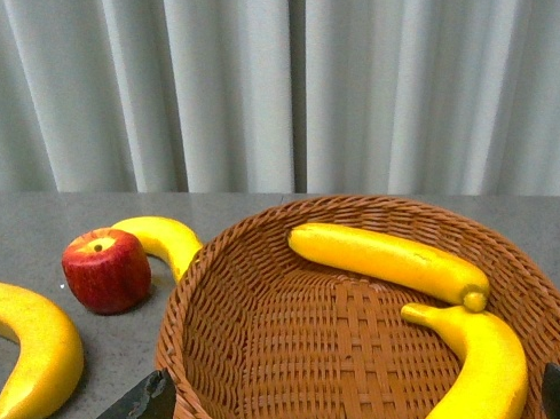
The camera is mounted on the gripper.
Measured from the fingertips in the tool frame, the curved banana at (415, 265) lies 8cm to the right, 11cm down and 25cm forward.
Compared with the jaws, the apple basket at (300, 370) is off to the left.
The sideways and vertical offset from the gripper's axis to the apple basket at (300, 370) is 1cm to the left and 15cm down.
